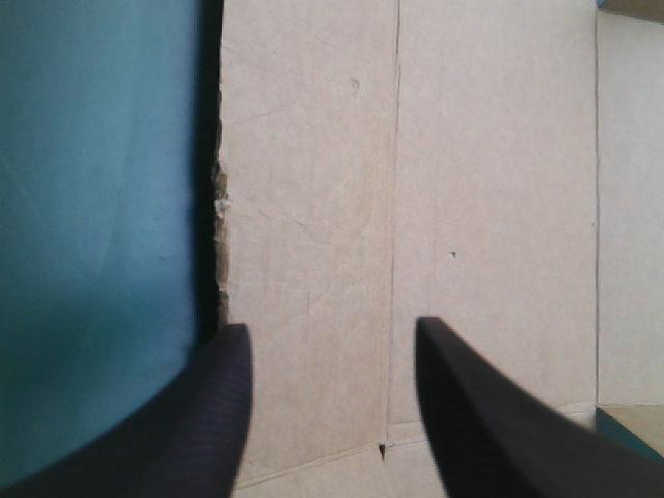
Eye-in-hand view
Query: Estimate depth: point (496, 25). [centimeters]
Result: 31.5 cm
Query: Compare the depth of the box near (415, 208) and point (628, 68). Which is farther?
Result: point (628, 68)
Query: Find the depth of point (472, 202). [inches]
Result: 11.6 in
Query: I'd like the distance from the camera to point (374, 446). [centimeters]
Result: 24.1 cm
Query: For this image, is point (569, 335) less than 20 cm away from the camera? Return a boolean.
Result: false
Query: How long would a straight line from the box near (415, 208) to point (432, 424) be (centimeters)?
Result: 17.2 cm
